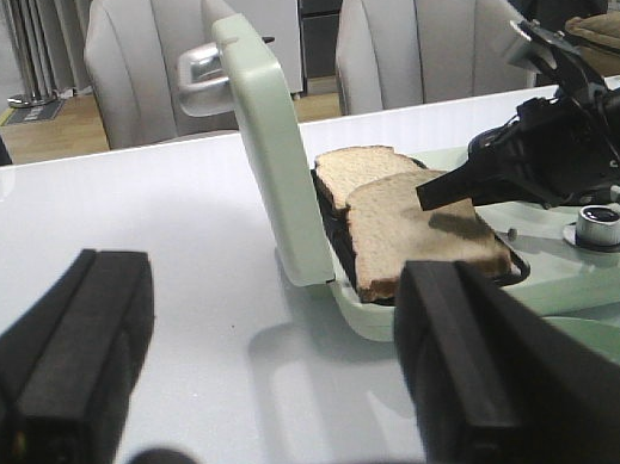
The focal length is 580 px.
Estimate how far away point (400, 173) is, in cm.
54.5
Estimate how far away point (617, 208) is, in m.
0.52
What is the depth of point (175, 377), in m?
0.46
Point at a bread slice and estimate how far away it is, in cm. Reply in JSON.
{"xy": [392, 233], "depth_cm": 46.9}
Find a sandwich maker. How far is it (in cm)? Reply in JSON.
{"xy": [570, 278], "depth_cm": 43.5}
